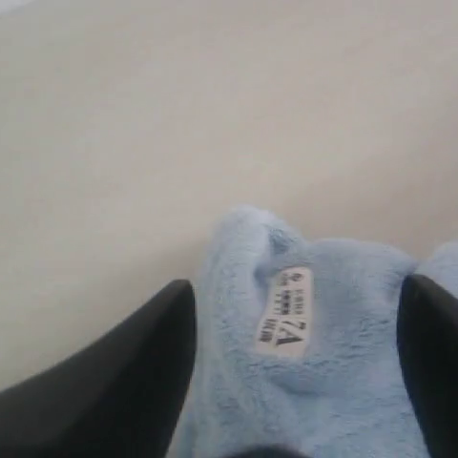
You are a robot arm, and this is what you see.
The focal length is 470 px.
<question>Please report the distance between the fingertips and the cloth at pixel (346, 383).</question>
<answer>about 7.1 cm</answer>
